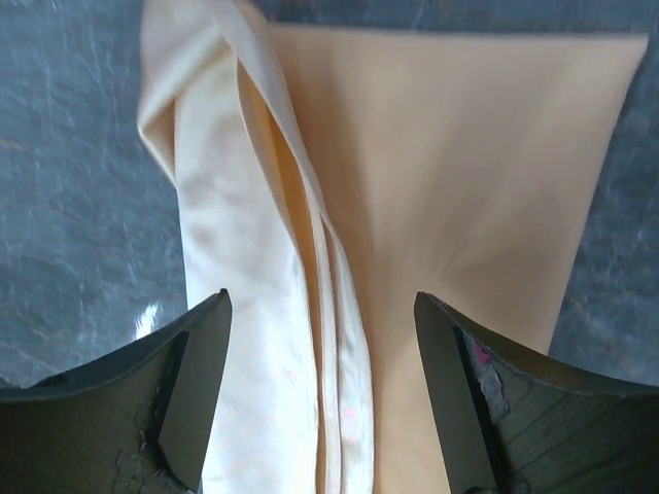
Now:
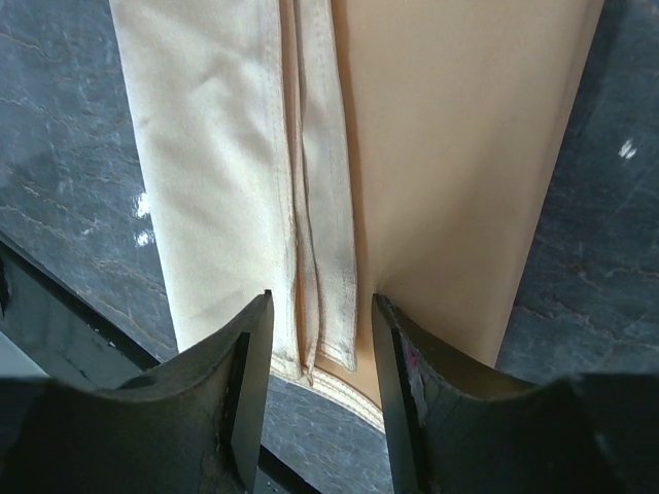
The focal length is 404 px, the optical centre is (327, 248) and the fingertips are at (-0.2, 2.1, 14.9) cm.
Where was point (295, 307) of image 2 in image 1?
[315, 473]
